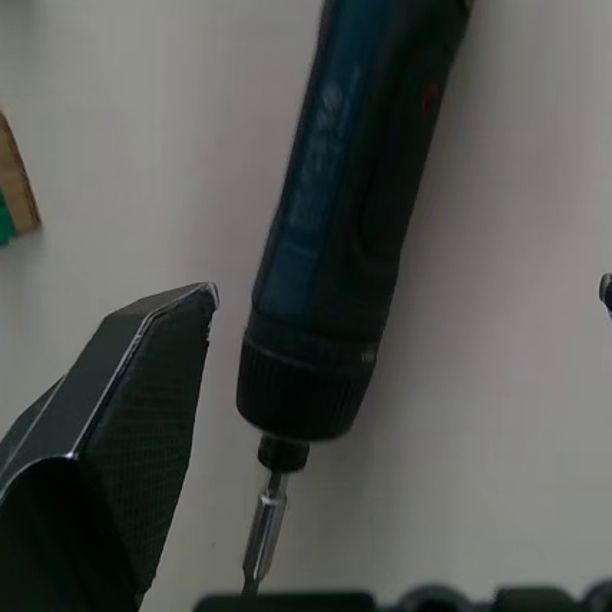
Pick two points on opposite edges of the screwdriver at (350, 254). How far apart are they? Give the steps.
Real size ~ 3.3 cm
Edges: (270, 233), (397, 267)
Size in the image = sqrt((397 - 270)**2 + (267 - 233)**2) = 131 px
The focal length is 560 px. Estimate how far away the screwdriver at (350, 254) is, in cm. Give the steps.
Depth = focal length * real size / size in the image = 560 * 3.3 / 131 = 14.1 cm
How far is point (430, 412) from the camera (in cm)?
16.9
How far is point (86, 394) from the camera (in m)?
0.06
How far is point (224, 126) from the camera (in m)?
0.17
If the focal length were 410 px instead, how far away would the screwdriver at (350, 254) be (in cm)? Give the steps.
Depth = focal length * real size / size in the image = 410 * 3.3 / 131 = 10.3 cm
